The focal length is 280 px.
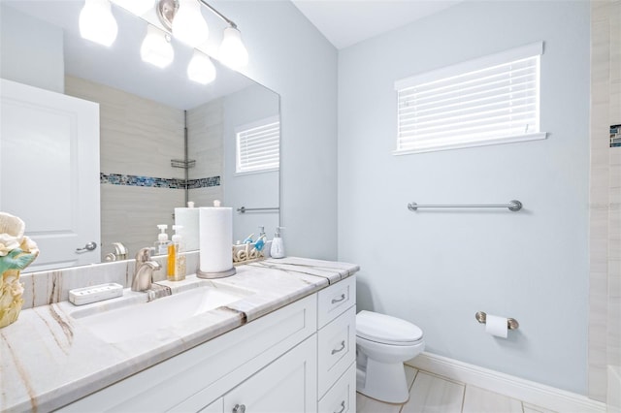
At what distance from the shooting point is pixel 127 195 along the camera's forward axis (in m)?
1.06

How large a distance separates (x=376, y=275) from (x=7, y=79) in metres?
2.15

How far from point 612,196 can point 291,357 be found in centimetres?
176

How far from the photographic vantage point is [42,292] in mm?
846

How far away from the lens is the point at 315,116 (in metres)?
2.08

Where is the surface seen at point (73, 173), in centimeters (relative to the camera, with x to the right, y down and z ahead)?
(-78, -11, 91)

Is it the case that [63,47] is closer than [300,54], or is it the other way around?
[63,47]

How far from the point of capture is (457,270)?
1.85 meters

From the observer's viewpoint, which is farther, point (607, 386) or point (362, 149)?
point (362, 149)

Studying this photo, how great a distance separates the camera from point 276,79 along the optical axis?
5.70 ft

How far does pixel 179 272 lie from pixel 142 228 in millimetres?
232

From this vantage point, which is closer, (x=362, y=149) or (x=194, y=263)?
(x=194, y=263)

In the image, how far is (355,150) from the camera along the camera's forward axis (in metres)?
2.26

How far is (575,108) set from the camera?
1506mm

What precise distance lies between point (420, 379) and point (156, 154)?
208 cm

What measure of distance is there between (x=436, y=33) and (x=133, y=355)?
2.38 meters

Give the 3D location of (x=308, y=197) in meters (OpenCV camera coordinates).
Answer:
(-0.02, -0.07, 1.99)

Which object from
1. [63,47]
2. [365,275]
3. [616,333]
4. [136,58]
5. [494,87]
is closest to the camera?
[63,47]

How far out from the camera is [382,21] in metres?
2.01

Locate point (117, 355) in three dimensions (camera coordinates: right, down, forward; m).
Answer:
(-0.39, 0.30, 0.56)

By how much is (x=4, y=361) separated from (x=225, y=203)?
36.9 inches

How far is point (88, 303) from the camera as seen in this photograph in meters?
0.86

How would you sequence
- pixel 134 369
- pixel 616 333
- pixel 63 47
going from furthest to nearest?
pixel 616 333 > pixel 63 47 > pixel 134 369
